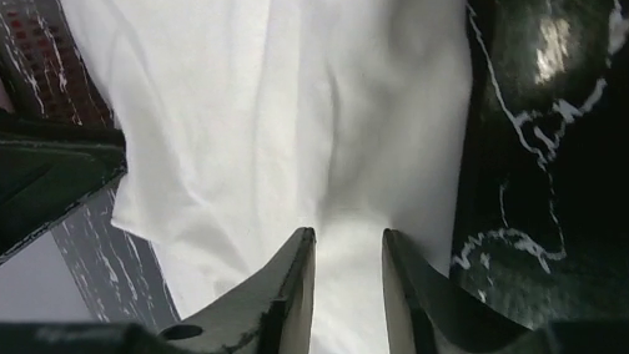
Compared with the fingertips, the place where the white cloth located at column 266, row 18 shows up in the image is higher.
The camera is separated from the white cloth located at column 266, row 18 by 6.0 inches.
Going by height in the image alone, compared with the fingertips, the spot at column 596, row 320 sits lower.
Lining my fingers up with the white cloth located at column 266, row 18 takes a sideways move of 1.0 inches to the left.
